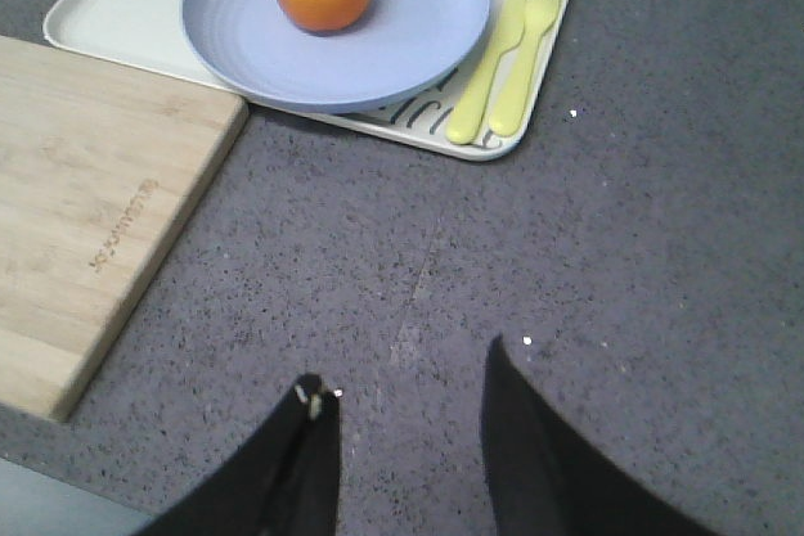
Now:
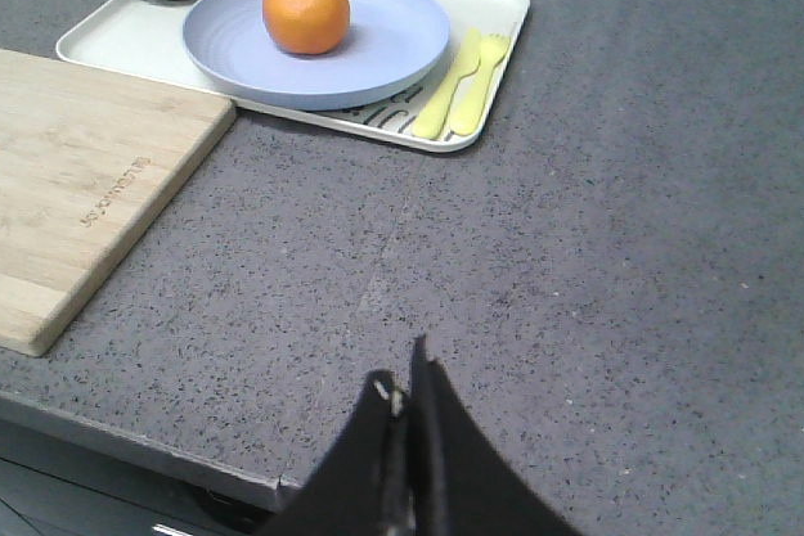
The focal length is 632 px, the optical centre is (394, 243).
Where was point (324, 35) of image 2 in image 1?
[344, 11]
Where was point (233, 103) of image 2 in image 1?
[244, 101]
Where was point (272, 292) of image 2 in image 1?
[296, 343]
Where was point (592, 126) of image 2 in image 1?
[651, 117]
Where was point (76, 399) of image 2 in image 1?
[103, 471]
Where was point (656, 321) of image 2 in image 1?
[715, 380]
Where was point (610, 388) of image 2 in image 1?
[658, 462]
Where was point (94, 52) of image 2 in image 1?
[86, 31]
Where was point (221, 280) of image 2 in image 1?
[243, 329]
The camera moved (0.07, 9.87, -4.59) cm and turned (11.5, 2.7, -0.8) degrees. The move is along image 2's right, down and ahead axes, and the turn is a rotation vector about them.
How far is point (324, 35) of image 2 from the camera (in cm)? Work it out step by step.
In image 1: (344, 11)
Lens distortion: small
With the camera's turn undone = (344, 11) rotated by (-11.5, -2.7, 0.8) degrees = (319, 145)
Parallax in y = 145 - 35 = 110 px
Pixels from centre = 145 - 243 = -98 px
Depth = (focal length · move down - pixels from centre · move ahead) / parallax = (632 · 9.87 - (-98) · (-4.59)) / 110 = (6237.84 - 449.82) / 110 = 5788.02 / 110 = 52.6 cm
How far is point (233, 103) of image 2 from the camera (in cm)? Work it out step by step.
In image 1: (244, 101)
Lens distortion: small
With the camera's turn undone = (244, 101) rotated by (-11.5, -2.7, 0.8) degrees = (217, 227)
Parallax in y = 227 - 103 = 124 px
Pixels from centre = 227 - 243 = -16 px
Depth = (focal length · move down - pixels from centre · move ahead) / parallax = (632 · 9.87 - (-16) · (-4.59)) / 124 = (6237.84 - 73.44) / 124 = 6164.4 / 124 = 49.7 cm
